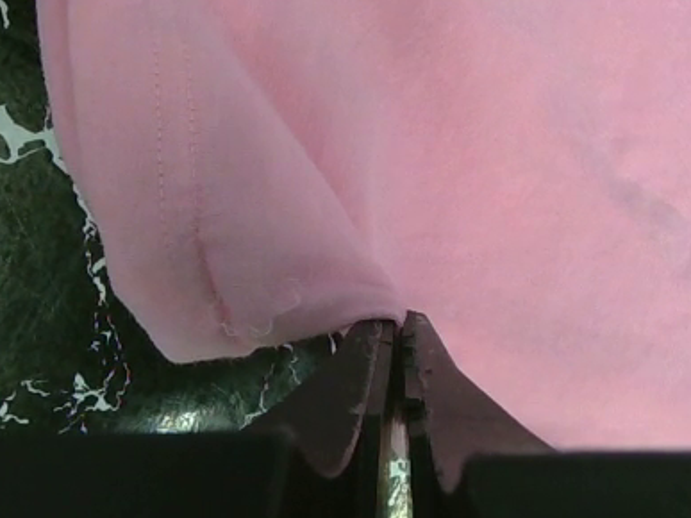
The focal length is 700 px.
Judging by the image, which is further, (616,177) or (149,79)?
(616,177)

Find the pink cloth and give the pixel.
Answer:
(584, 74)

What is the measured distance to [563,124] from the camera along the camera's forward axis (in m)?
0.216

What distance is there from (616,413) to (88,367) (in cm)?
16.9

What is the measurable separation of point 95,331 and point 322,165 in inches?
2.82

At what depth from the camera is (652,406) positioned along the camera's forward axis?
240 mm

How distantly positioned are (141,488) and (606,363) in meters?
0.220

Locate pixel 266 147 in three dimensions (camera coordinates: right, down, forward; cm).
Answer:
(-1.9, -2.8, 17.5)

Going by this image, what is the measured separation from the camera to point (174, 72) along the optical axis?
170 millimetres

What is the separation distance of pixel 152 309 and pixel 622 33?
0.554 ft

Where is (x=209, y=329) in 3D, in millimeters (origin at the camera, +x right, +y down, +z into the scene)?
(-34, 18, 180)

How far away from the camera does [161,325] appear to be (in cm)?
17.9

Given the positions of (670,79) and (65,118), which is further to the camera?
(670,79)

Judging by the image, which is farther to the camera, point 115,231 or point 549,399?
point 549,399

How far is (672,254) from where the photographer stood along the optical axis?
0.774 ft

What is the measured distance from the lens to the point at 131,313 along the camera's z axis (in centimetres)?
18.4

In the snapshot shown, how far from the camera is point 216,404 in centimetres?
19.3

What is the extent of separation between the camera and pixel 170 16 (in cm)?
17.1
